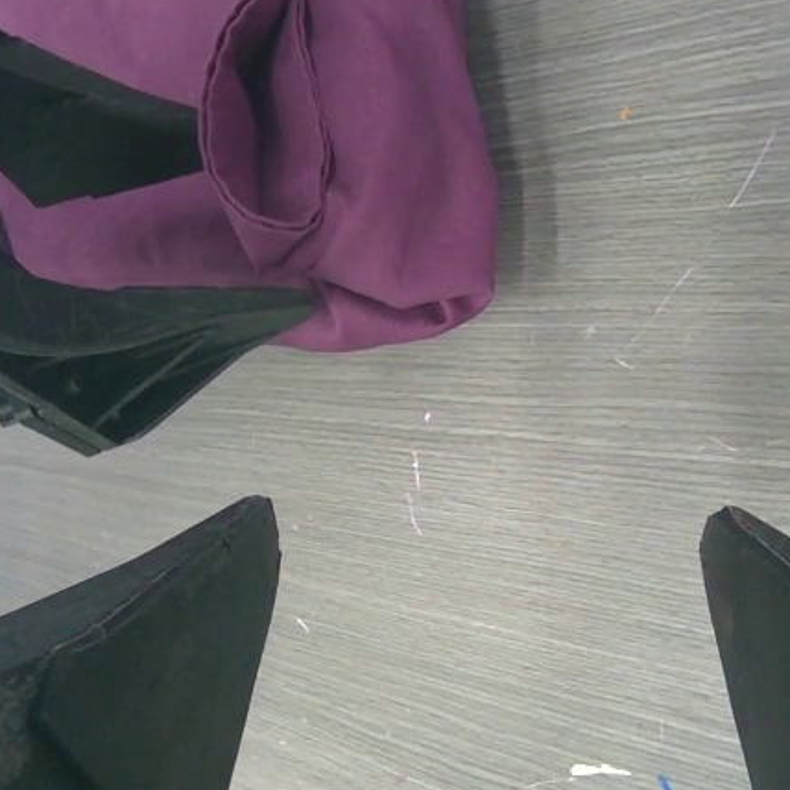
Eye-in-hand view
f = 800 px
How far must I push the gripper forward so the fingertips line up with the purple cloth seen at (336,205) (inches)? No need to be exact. Roughly 5 inches.
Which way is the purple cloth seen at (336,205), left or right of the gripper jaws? Left.
